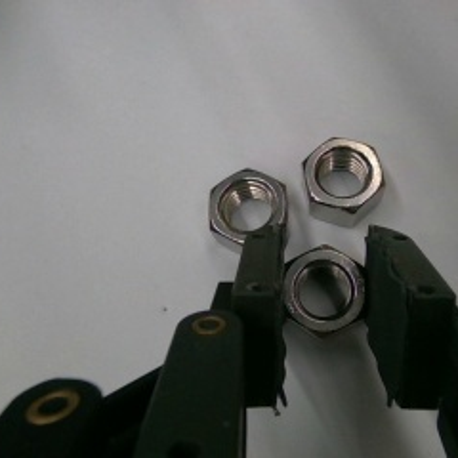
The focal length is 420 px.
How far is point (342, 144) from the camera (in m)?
0.115
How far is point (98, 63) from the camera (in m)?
0.144
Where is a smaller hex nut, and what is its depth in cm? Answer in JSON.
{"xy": [325, 266], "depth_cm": 9.2}
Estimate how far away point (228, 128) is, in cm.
13.2
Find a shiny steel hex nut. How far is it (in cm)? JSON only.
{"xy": [344, 155], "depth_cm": 11.8}
